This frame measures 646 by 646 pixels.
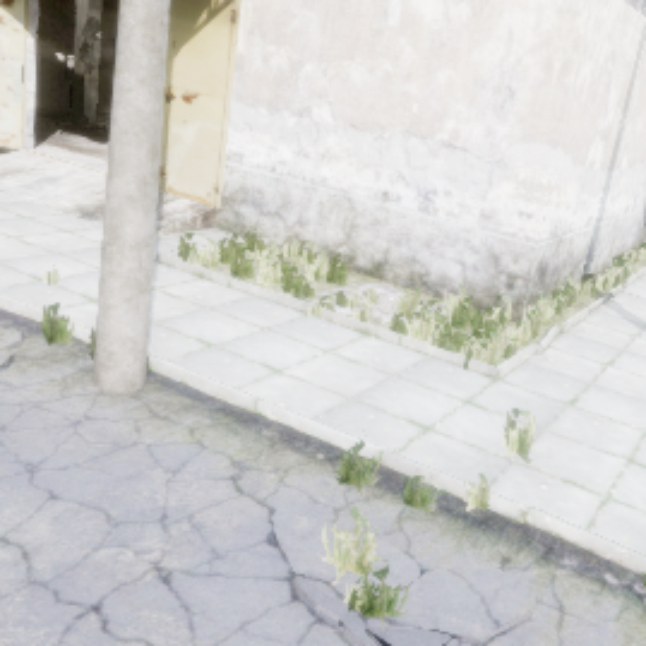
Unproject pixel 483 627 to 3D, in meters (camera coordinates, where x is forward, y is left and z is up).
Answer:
(5.27, -1.14, -2.11)

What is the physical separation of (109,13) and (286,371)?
21.3 m

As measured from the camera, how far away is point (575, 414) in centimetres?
909

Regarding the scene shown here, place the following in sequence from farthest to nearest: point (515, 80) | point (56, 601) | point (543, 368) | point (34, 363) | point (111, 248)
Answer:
1. point (515, 80)
2. point (543, 368)
3. point (34, 363)
4. point (111, 248)
5. point (56, 601)

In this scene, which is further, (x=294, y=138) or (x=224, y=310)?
(x=294, y=138)

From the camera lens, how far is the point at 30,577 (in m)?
5.52

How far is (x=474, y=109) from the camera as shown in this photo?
12083 mm

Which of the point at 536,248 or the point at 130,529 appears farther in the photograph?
the point at 536,248

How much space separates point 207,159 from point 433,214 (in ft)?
16.2

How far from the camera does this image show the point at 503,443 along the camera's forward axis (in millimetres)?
7762

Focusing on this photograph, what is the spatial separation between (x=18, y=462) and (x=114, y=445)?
0.77 m

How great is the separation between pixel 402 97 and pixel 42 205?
7.15 metres

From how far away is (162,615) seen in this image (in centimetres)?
525

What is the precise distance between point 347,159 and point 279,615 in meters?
9.65

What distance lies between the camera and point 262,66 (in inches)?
561

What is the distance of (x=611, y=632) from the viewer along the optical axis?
5397mm

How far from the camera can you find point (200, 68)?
15044 mm

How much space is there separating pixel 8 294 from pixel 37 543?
5.49m

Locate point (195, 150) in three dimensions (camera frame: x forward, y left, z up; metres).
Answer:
(15.51, 2.36, 3.39)

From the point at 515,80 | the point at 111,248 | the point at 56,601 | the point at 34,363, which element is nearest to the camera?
the point at 56,601

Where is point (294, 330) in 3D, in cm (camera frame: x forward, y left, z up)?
(1069, 33, -8)

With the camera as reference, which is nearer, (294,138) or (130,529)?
(130,529)

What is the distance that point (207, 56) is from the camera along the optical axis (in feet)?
48.9
